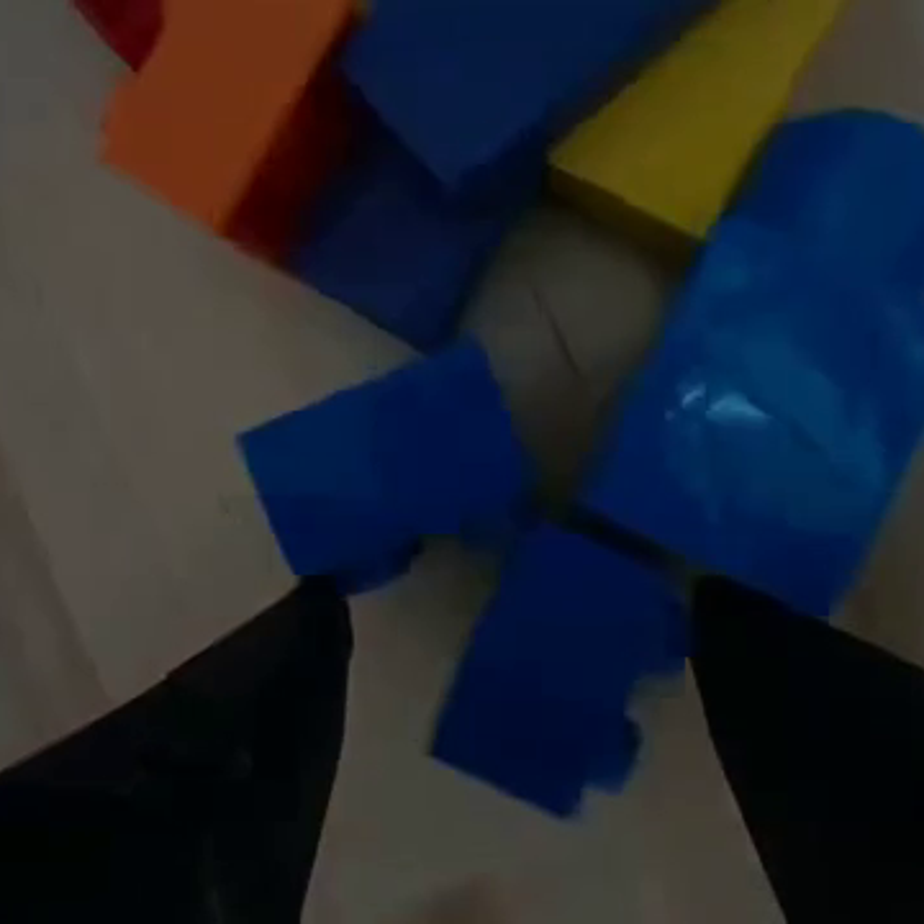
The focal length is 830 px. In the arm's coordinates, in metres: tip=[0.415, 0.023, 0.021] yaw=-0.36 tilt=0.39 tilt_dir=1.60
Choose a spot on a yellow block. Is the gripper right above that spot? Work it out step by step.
Yellow block: at (650, 162)
Spot straight below the gripper: (542, 615)
Gap right in the image: about 0.014 m
Gap up in the image: about 0.060 m
Image right, in the arm's axes = (cos(yaw), sin(yaw)) = (cos(-0.36), sin(-0.36)) = (0.936, -0.352)
Image up, in the arm's axes = (-sin(yaw), cos(yaw)) = (0.352, 0.936)
Move = gap right * image right + gap up * image up = 0.014 * (0.936, -0.352) + 0.060 * (0.352, 0.936) = (0.034, 0.051) m
New position = tip + move = (0.415, 0.023) + (0.034, 0.051) = (0.449, 0.074) m
Length of the move = sqrt(0.034^2 + 0.051^2) = 0.061 m
Lined up (within 0.02 m)? 0.061 >= 0.02, so no
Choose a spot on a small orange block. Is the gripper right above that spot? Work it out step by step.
Small orange block: at (206, 111)
Spot straight below the gripper: (542, 615)
Gap right in the image: about -0.040 m
Gap up in the image: about 0.063 m
Image right, in the arm's axes = (cos(yaw), sin(yaw)) = (cos(-0.36), sin(-0.36)) = (0.936, -0.352)
Image up, in the arm's axes = (-sin(yaw), cos(yaw)) = (0.352, 0.936)
Move = gap right * image right + gap up * image up = -0.040 * (0.936, -0.352) + 0.063 * (0.352, 0.936) = (-0.015, 0.073) m
New position = tip + move = (0.415, 0.023) + (-0.015, 0.073) = (0.400, 0.096) m
Length of the move = sqrt((-0.015)^2 + 0.073^2) = 0.075 m
Lined up (within 0.02 m)? 0.075 >= 0.02, so no
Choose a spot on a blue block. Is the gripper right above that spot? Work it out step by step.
Blue block: at (388, 465)
Spot straight below the gripper: (542, 615)
Gap right in the image: about -0.018 m
Gap up in the image: about 0.019 m
Image right, in the arm's axes = (cos(yaw), sin(yaw)) = (cos(-0.36), sin(-0.36)) = (0.936, -0.352)
Image up, in the arm's axes = (-sin(yaw), cos(yaw)) = (0.352, 0.936)
Move = gap right * image right + gap up * image up = -0.018 * (0.936, -0.352) + 0.019 * (0.352, 0.936) = (-0.010, 0.024) m
New position = tip + move = (0.415, 0.023) + (-0.010, 0.024) = (0.405, 0.047) m
Length of the move = sqrt((-0.010)^2 + 0.024^2) = 0.026 m
Lined up (within 0.02 m)? 0.026 >= 0.02, so no
